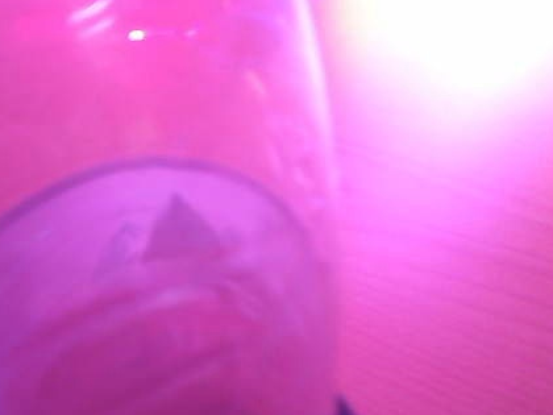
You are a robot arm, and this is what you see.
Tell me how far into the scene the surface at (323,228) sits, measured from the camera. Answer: The surface at (323,228) sits about 27.6 cm away.
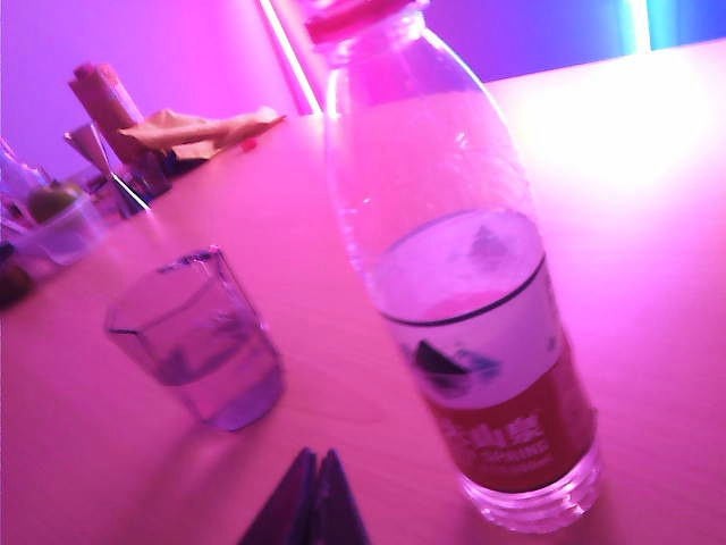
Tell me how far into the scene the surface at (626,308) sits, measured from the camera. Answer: The surface at (626,308) sits about 30.8 cm away.
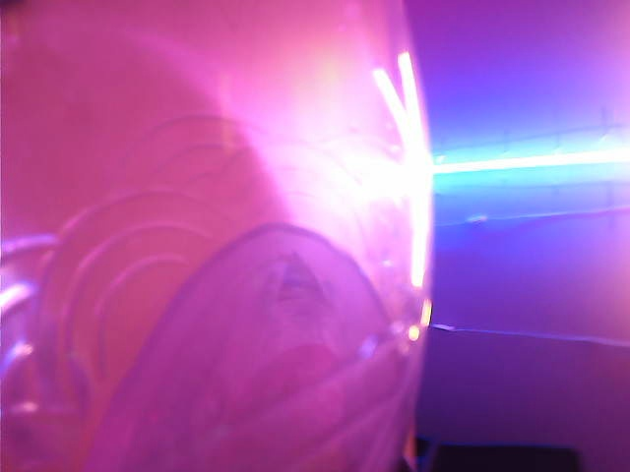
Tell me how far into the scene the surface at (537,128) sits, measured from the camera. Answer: The surface at (537,128) sits about 160.4 cm away.
